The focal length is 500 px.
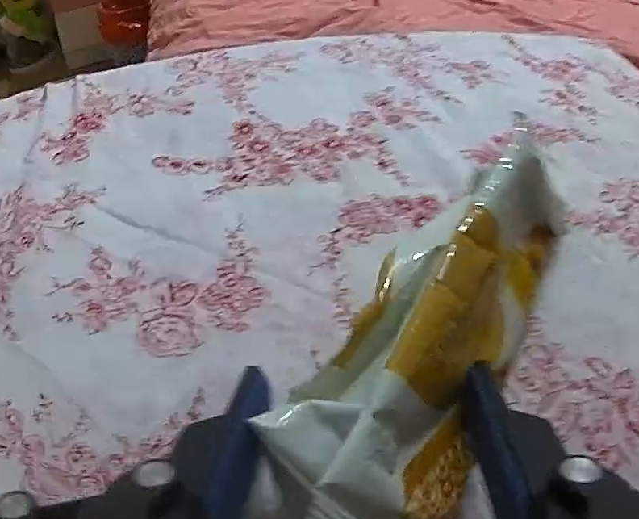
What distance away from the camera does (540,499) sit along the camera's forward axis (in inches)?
2.69

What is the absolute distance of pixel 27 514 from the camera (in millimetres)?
67

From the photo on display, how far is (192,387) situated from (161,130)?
0.12 m

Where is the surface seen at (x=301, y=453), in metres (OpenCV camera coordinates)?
(-0.004, 0.039, 0.095)

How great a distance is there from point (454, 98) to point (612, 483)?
0.19m

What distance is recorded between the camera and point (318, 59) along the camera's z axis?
24.3 centimetres

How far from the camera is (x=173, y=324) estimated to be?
146mm

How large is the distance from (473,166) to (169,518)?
0.17m

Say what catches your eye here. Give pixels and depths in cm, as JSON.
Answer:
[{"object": "pink floral cloth", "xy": [50, 259], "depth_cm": 15.9}]

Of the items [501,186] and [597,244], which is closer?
[501,186]

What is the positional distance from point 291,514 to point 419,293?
60mm

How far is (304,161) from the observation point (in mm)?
191

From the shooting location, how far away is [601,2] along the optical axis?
3.422 ft

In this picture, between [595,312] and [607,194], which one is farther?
[607,194]

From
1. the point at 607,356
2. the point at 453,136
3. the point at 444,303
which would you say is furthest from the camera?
the point at 453,136

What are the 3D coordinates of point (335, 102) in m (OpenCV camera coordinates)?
(0.006, -0.070, 0.217)

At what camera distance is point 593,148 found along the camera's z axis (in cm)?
20.4

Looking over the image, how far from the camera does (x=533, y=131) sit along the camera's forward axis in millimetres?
209
